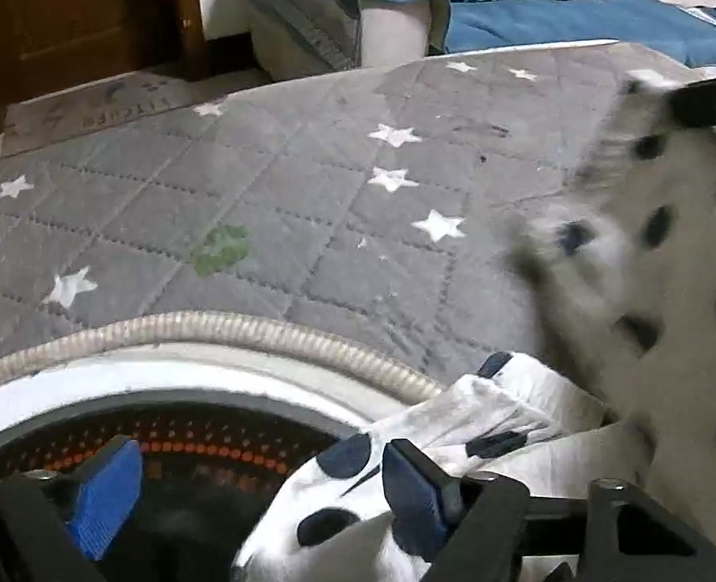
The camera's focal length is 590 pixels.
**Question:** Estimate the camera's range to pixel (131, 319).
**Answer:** roughly 23.8 cm

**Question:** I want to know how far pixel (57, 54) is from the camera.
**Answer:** roughly 185.7 cm

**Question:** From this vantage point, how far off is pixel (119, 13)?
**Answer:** roughly 188.6 cm

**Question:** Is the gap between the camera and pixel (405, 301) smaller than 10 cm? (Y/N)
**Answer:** N

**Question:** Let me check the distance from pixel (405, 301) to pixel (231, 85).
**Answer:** roughly 188.4 cm

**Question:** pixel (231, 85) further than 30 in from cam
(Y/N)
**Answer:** Y

